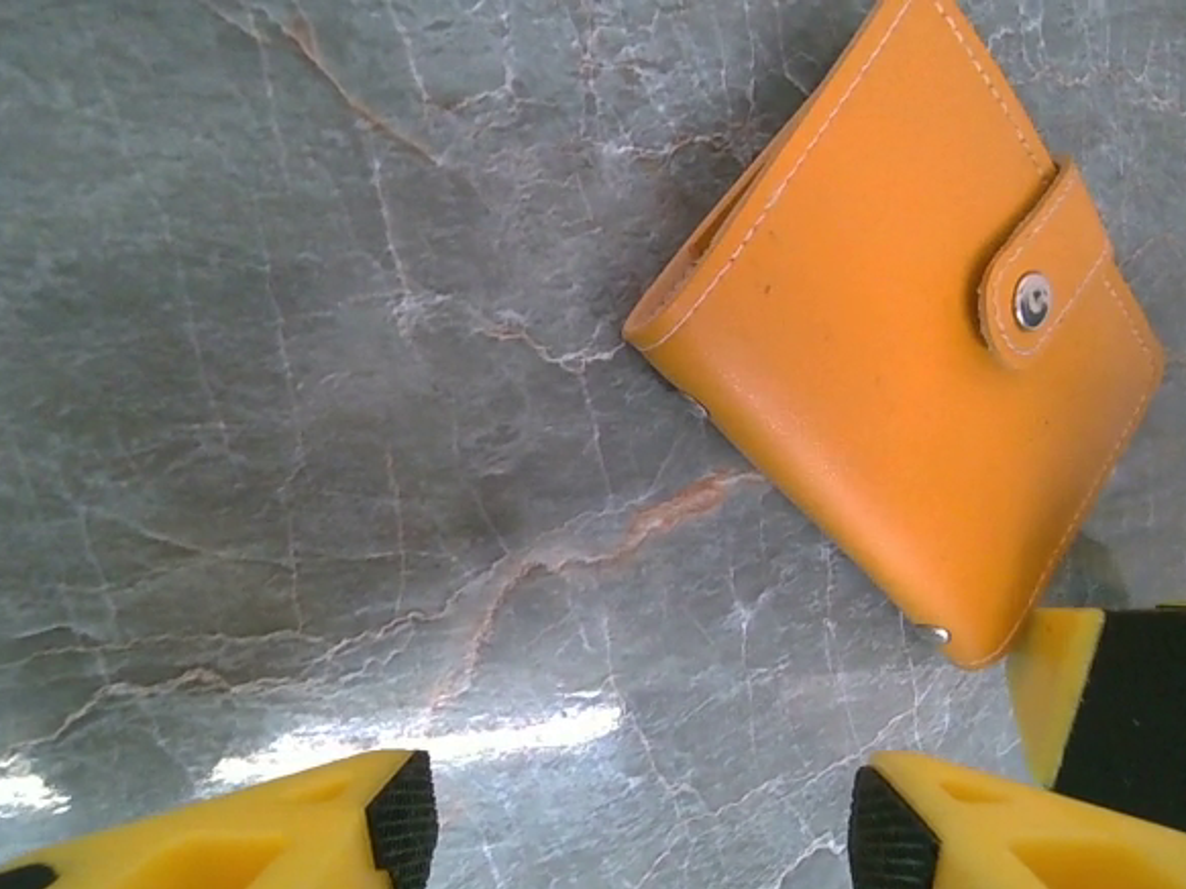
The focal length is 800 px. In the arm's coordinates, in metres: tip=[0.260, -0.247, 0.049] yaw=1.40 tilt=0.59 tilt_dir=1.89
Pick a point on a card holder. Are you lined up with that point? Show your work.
Card holder: at (901, 317)
Spot straight below the gripper: (517, 672)
Error right in the image: about 0.063 m
Error up in the image: about 0.054 m
Image right, in the arm's axes = (cos(yaw), sin(yaw)) = (cos(1.40), sin(1.40)) = (0.170, 0.985)
Image up, in the arm's axes = (-sin(yaw), cos(yaw)) = (-0.985, 0.170)
Move = error right * image right + error up * image up = 0.063 * (0.170, 0.985) + 0.054 * (-0.985, 0.170) = (-0.042, 0.071) m
Goal = tip + move = (0.260, -0.247) + (-0.042, 0.071) = (0.218, -0.176) m
Length of the move = sqrt((-0.042)^2 + 0.071^2) = 0.082 m
Lined up (within 0.02 m)? 0.082 >= 0.02, so no
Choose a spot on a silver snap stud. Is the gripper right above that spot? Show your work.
Silver snap stud: at (1034, 296)
Spot straight below the gripper: (517, 672)
Error right in the image: about 0.088 m
Error up in the image: about 0.058 m
Image right, in the arm's axes = (cos(yaw), sin(yaw)) = (cos(1.40), sin(1.40)) = (0.170, 0.985)
Image up, in the arm's axes = (-sin(yaw), cos(yaw)) = (-0.985, 0.170)
Move = error right * image right + error up * image up = 0.088 * (0.170, 0.985) + 0.058 * (-0.985, 0.170) = (-0.042, 0.097) m
Goal = tip + move = (0.260, -0.247) + (-0.042, 0.097) = (0.218, -0.150) m
Length of the move = sqrt((-0.042)^2 + 0.097^2) = 0.106 m
Lined up (within 0.02 m)? 0.106 >= 0.02, so no
